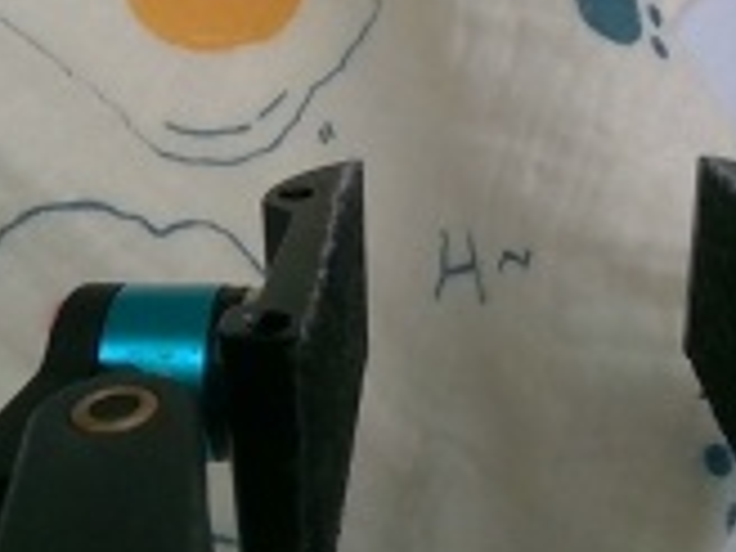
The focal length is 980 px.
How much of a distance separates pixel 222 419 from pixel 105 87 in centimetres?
10.2

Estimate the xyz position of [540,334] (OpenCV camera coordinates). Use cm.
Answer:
(2.0, 0.7, 11.4)

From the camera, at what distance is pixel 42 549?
0.188ft

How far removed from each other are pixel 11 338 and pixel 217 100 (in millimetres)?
54

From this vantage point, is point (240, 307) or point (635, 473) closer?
point (240, 307)

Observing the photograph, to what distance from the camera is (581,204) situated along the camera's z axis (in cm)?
11.9

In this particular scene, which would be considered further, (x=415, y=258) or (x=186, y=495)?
(x=415, y=258)

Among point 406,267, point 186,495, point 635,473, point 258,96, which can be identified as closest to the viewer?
point 186,495

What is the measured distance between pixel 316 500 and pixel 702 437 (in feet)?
0.161

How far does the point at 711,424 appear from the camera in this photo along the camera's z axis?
0.350ft

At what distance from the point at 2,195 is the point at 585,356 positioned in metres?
0.087

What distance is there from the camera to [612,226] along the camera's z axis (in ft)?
0.386

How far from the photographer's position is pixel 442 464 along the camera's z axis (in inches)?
4.49

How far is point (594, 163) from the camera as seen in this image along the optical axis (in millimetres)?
122

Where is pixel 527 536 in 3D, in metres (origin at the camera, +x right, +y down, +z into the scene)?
(0.017, 0.027, 0.105)

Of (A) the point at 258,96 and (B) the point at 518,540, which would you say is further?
(A) the point at 258,96

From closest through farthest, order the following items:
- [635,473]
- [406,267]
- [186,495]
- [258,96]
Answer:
[186,495] → [635,473] → [406,267] → [258,96]

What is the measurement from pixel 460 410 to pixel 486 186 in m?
0.030

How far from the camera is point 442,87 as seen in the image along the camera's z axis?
0.470 ft

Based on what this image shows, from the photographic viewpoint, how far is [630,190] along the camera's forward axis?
0.119m

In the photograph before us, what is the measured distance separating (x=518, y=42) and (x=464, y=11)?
0.43 inches

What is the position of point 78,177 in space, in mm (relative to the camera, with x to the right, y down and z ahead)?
(-43, -15, 148)

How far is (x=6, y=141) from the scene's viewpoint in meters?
0.151
